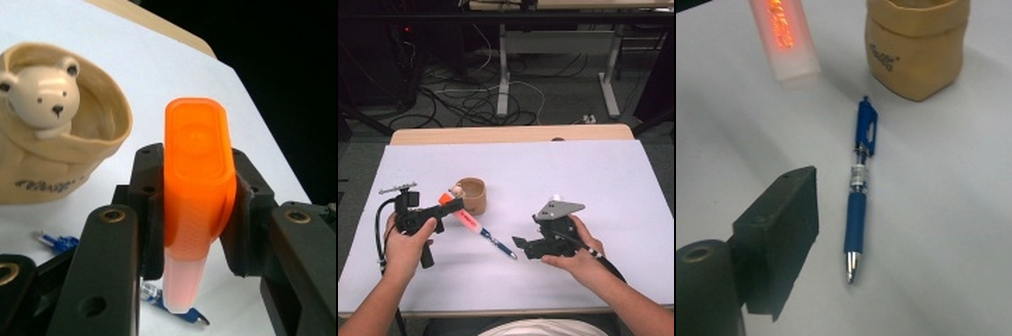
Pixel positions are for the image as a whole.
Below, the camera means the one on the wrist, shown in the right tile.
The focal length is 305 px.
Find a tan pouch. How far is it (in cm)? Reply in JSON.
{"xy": [917, 44], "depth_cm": 20.8}
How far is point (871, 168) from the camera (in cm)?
21.3
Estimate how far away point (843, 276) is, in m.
0.170
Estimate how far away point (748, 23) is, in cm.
34.2
